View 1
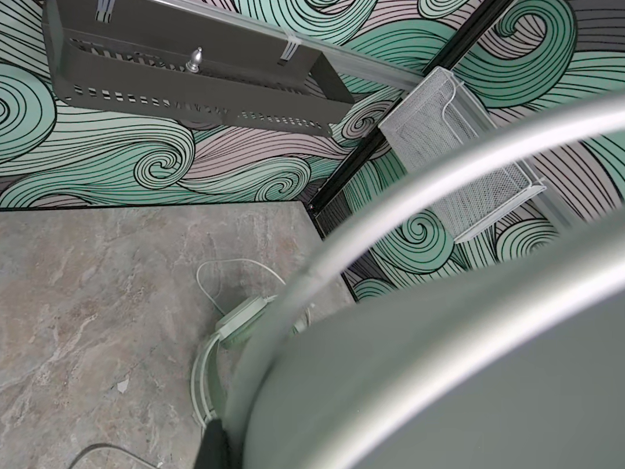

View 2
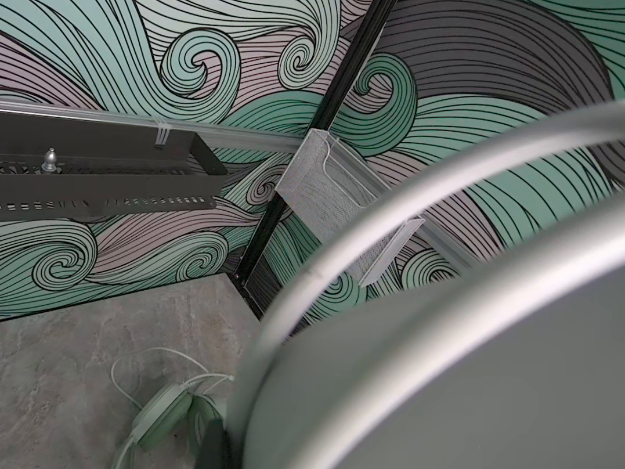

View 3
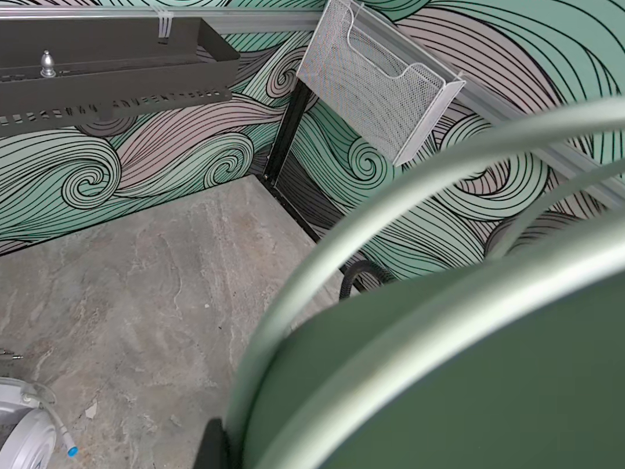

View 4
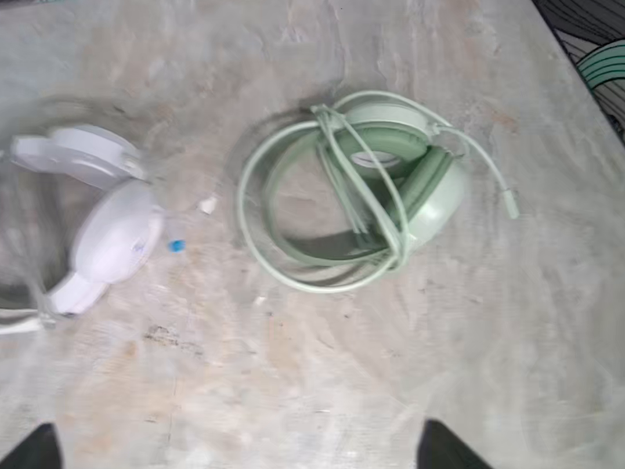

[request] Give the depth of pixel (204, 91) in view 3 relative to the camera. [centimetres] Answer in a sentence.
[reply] The estimated depth of pixel (204, 91) in view 3 from the camera is 51.9 cm.
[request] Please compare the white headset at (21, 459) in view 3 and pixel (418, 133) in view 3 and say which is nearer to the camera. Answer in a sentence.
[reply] Of the white headset at (21, 459) in view 3 and pixel (418, 133) in view 3, the one in front from the camera's view is the white headset at (21, 459) in view 3.
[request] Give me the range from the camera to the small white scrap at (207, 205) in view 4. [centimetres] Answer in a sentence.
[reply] The small white scrap at (207, 205) in view 4 appears at a camera distance of 42.1 cm.
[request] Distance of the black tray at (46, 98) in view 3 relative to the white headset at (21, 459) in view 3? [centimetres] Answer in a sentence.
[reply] The distance of the white headset at (21, 459) in view 3 from the black tray at (46, 98) in view 3 is about 37.2 cm.
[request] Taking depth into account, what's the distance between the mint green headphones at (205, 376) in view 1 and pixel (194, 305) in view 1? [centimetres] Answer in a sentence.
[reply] In the real scene, the mint green headphones at (205, 376) in view 1 and pixel (194, 305) in view 1 are separated by 11.8 cm, point to point.
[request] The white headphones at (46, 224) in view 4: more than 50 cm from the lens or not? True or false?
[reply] false
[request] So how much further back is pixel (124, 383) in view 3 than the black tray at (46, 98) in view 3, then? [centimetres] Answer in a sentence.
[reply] How much farther pixel (124, 383) in view 3 is than the black tray at (46, 98) in view 3 from the camera: 20.8 cm.
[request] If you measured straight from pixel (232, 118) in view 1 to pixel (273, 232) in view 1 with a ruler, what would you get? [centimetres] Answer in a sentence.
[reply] Pixel (232, 118) in view 1 and pixel (273, 232) in view 1 are 47.2 cm apart.
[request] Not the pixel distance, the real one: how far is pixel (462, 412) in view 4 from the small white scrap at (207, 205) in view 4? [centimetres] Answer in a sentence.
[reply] The 3D distance between pixel (462, 412) in view 4 and the small white scrap at (207, 205) in view 4 comes to 32.9 cm.
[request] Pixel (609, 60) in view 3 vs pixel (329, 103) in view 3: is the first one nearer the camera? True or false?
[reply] true
